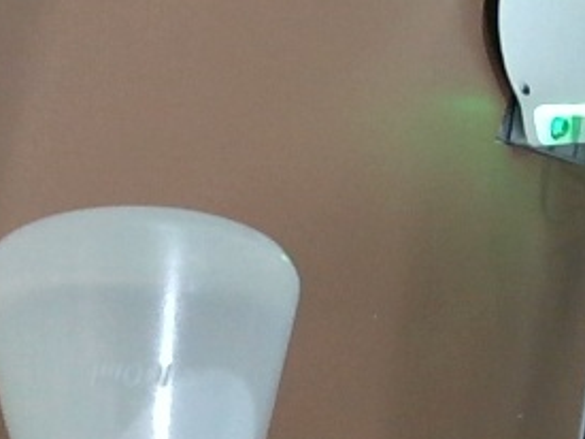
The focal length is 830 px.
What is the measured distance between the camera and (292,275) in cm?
17.6

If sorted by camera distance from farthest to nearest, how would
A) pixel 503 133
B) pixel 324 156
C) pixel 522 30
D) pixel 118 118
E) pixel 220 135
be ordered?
1. pixel 503 133
2. pixel 522 30
3. pixel 324 156
4. pixel 220 135
5. pixel 118 118

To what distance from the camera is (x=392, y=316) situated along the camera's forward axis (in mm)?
541

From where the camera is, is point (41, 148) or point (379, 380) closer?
point (41, 148)

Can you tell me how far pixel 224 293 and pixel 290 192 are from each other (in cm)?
30.9

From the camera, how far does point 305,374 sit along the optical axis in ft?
1.593

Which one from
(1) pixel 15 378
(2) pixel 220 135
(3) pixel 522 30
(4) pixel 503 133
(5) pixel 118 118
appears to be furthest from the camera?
(4) pixel 503 133

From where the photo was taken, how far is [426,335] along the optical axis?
57.0 centimetres

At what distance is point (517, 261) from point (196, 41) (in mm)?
340

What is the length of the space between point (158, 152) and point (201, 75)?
1.82 inches

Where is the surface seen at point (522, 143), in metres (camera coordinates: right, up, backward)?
(0.163, 0.053, -0.626)

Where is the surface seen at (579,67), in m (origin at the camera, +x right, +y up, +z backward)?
(0.182, 0.096, -0.566)

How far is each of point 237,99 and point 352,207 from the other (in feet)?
0.364

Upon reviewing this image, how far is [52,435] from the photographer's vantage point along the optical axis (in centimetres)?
14.8

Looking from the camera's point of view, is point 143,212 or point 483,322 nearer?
point 143,212

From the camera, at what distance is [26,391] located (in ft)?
0.509

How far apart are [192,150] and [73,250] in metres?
0.261

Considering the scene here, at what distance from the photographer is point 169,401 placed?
147 millimetres

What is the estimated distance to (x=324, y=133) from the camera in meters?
0.483

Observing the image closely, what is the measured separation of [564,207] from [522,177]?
0.232 ft

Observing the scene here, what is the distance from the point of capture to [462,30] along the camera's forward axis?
1.871 feet

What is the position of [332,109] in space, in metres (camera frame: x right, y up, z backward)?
(0.022, 0.062, -0.486)

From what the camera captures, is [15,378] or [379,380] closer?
[15,378]
